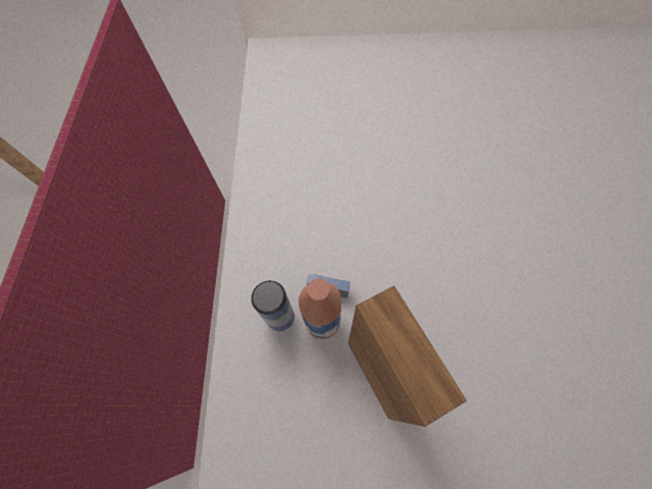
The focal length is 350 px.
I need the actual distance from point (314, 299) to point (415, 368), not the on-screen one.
0.157 meters
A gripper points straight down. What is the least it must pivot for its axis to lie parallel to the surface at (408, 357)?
90°
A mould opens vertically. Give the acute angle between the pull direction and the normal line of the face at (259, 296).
1°
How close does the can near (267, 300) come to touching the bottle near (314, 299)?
0.019 meters
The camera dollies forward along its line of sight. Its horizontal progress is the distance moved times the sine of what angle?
25°
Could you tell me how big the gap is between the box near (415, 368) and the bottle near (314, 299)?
0.028 meters
